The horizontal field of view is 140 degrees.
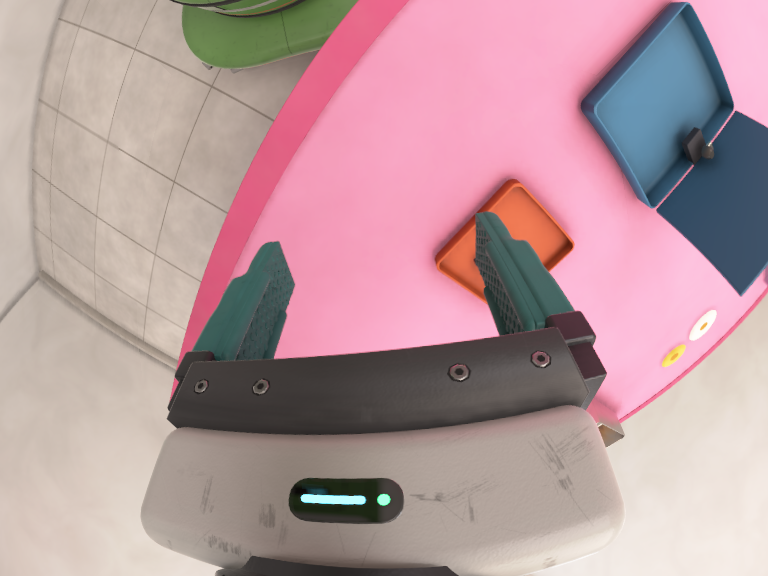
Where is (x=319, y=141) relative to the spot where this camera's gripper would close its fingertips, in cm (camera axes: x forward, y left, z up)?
(12.1, 5.9, 12.1)

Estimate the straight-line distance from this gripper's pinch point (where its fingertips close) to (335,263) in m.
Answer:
0.214

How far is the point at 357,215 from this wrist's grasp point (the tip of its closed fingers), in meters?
0.181

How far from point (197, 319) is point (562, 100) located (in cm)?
53.9

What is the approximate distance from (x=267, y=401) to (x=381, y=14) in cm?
29.2

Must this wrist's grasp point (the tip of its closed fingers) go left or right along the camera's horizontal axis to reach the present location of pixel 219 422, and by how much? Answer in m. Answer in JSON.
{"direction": "left", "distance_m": 0.033}

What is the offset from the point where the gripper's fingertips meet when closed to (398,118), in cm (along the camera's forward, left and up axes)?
(10.9, -1.6, 13.7)

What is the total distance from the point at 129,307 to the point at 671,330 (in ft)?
7.284

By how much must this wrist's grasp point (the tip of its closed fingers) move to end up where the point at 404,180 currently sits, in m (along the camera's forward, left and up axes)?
(0.147, -0.023, 0.088)

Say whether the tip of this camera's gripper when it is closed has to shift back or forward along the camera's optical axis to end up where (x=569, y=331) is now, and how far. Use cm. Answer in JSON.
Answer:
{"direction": "back", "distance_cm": 7.9}

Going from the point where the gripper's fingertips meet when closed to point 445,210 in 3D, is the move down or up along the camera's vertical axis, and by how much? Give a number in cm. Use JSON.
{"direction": "up", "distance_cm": 6.3}

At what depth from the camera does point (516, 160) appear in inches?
11.10

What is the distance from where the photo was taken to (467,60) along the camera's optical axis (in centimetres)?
22.5

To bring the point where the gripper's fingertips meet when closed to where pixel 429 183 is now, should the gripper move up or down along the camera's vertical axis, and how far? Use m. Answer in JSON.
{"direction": "up", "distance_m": 0.086}

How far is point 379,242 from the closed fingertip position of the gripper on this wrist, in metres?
0.193

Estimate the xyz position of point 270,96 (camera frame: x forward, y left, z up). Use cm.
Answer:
(82.4, 35.8, 60.5)

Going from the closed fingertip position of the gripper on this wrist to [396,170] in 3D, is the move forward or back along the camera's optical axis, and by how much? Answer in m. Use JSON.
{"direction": "forward", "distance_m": 0.141}

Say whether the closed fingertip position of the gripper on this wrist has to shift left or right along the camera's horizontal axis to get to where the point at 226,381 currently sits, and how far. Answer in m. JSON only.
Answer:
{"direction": "left", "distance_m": 0.035}

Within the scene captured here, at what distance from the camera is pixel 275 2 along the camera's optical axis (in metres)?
0.409

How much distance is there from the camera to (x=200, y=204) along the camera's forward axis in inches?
40.99
